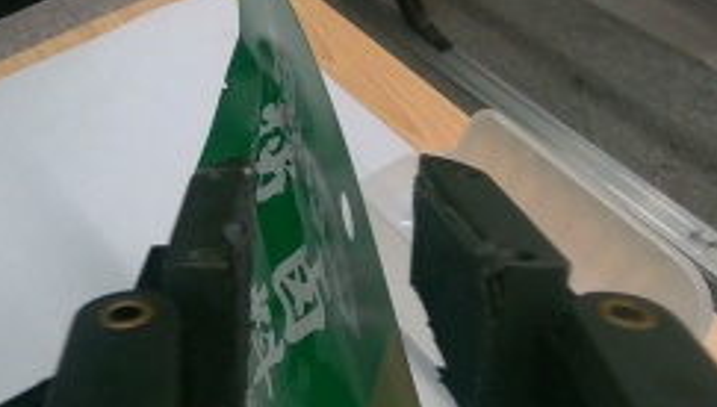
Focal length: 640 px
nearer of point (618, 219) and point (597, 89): Point (618, 219).
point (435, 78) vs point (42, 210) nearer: Point (42, 210).
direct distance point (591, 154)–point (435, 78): 0.4 m.
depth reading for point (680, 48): 1.5 m.
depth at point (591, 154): 1.3 m.
